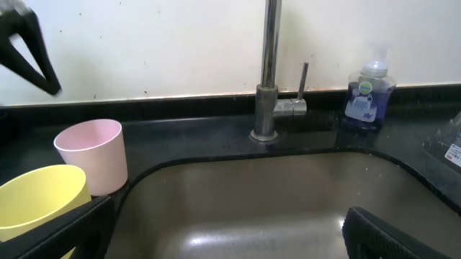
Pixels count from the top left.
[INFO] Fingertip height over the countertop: 158 mm
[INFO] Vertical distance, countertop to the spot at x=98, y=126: 77 mm
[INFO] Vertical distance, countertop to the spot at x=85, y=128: 79 mm
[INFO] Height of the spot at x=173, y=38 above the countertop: 165 mm
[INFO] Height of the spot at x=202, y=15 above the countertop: 203 mm
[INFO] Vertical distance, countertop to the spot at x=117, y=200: 0 mm
